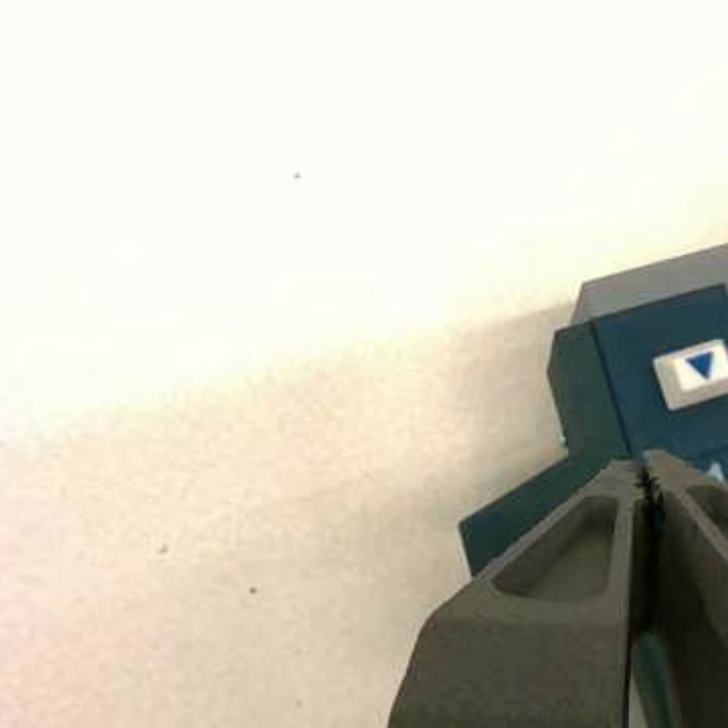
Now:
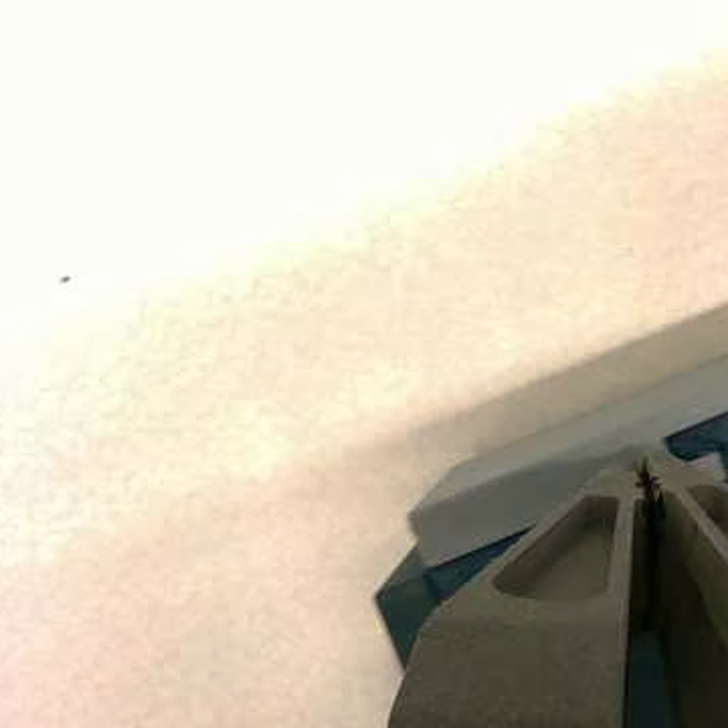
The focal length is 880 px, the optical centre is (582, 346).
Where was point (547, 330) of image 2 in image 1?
[643, 254]
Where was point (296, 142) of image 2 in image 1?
[480, 104]
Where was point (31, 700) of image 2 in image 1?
[230, 477]
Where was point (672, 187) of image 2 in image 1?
out of view
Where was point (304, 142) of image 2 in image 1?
[486, 105]
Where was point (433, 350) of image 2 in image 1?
[560, 258]
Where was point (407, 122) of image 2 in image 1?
[560, 100]
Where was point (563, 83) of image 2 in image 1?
[671, 88]
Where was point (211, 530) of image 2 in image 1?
[382, 367]
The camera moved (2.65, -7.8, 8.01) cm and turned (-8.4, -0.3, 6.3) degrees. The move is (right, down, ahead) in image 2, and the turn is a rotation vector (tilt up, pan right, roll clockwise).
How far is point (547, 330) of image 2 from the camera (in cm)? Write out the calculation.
Same point in image 1: (643, 254)
Lens distortion: small
Without the rotation = (643, 254) rotated by (8.4, 0.3, -6.3) degrees = (631, 114)
Parallax in y = 114 - 330 = -216 px
Pixels from centre = 114 - 346 = -232 px
Depth = (focal length · move down - pixels from centre · move ahead) / parallax = (880 · (-7.8) - (-232) · 8.01) / (-216) = (-6864 - (-1858.32)) / (-216) = -5005.68 / (-216) = 23.2 cm
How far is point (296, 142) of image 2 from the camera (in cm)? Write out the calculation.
Same point in image 1: (480, 104)
Lens distortion: small
Without the rotation = (480, 104) rotated by (8.4, 0.3, -6.3) degrees = (445, -28)
Parallax in y = -28 - 142 = -170 px
Pixels from centre = -28 - 346 = -374 px
Depth = (focal length · move down - pixels from centre · move ahead) / parallax = (880 · (-7.8) - (-374) · 8.01) / (-170) = (-6864 - (-2995.74)) / (-170) = -3868.26 / (-170) = 22.8 cm
